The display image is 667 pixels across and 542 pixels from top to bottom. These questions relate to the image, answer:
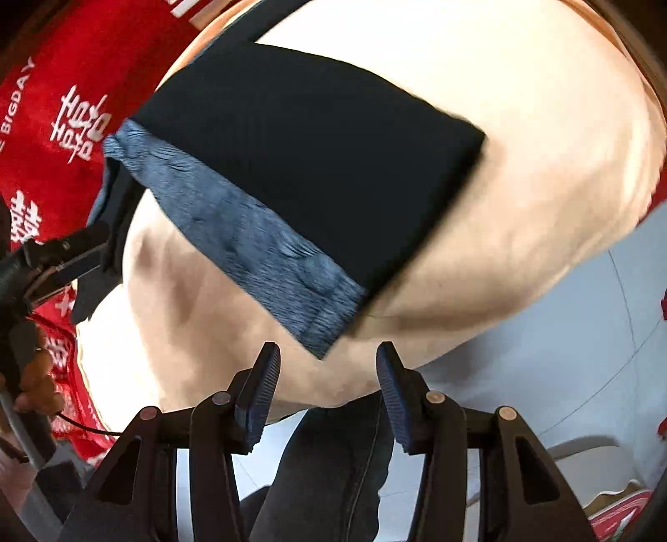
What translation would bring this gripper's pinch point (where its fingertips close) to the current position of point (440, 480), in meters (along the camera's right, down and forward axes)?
(0.025, 0.009, -0.087)

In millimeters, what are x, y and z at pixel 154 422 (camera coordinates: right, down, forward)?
(-56, 46, 61)

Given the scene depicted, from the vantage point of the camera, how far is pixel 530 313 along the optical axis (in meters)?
0.466

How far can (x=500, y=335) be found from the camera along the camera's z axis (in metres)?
0.494

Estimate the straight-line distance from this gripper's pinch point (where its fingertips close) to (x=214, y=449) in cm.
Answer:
8.2

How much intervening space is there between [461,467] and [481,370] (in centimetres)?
58.9

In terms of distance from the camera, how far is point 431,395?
76 mm

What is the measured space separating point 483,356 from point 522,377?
132mm

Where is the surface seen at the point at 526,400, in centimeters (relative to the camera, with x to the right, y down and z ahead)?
(49.9, 29.3, 44.6)

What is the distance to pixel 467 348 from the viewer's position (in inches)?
20.43

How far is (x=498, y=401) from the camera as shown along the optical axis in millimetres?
479

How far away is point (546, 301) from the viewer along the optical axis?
1.462 feet

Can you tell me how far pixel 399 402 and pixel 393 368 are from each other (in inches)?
0.62

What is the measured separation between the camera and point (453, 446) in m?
0.052

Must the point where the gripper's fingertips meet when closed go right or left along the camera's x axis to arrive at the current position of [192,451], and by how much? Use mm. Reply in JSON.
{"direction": "left", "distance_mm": 37}

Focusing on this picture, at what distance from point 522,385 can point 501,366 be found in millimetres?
88

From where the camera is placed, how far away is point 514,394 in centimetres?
46.4

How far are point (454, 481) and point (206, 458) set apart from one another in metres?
0.061

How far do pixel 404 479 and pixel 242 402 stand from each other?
2.587 feet

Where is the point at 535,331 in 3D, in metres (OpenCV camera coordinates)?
(0.502, 0.117, 0.459)

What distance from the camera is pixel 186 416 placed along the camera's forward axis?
7.0cm
